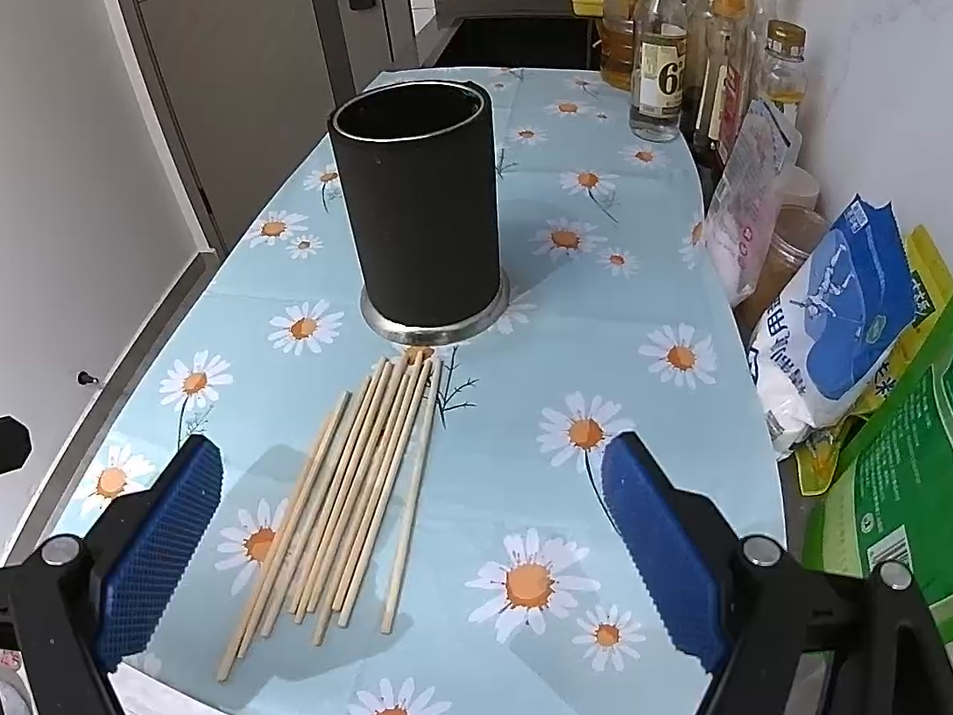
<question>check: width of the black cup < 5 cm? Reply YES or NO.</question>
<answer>NO.</answer>
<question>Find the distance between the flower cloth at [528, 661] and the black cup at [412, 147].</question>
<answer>29.0 cm.</answer>
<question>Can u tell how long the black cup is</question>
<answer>19.5 cm.</answer>
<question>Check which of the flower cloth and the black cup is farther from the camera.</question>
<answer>The black cup.</answer>
